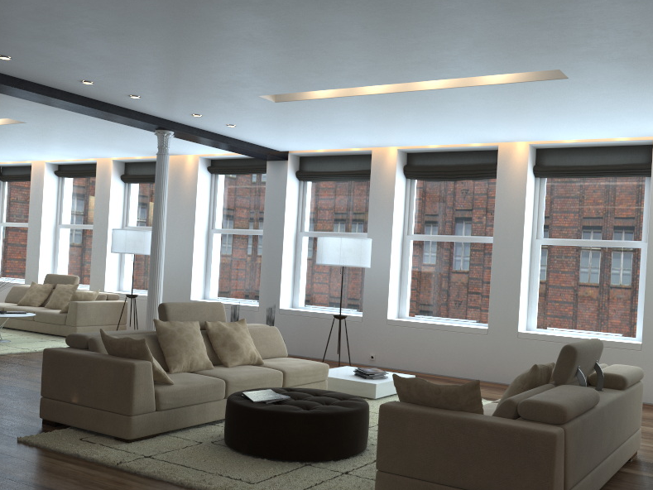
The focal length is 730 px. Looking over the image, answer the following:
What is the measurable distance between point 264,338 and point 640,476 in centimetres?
373

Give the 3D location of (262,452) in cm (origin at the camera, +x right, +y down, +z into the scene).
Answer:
(-43, 139, 491)

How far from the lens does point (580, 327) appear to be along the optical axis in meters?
8.89

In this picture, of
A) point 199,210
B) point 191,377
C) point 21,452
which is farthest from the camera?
point 199,210

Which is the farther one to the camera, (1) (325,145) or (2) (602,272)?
(1) (325,145)

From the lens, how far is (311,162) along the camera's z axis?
36.6 feet

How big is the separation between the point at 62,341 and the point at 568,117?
7.72 meters

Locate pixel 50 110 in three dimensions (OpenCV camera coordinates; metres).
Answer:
(-3.27, -1.59, 8.89)

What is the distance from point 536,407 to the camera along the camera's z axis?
150 inches

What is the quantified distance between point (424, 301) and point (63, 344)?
16.9 ft

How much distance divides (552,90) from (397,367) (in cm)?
468

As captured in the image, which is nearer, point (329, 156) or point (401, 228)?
point (401, 228)

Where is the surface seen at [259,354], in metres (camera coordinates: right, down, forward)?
(-0.63, 1.03, 6.90)

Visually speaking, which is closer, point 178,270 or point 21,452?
point 21,452

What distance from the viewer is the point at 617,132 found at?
795 cm

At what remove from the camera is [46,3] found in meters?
5.07

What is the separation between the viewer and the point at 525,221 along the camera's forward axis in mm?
9052

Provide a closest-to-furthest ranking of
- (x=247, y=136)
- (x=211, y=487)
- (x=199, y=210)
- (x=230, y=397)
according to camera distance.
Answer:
(x=211, y=487)
(x=230, y=397)
(x=247, y=136)
(x=199, y=210)

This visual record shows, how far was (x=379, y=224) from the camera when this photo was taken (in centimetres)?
1013

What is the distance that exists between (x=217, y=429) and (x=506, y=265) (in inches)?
186

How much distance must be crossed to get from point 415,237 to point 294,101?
338cm

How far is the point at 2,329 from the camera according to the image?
39.8 feet

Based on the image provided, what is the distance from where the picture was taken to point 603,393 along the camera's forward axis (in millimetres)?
4886
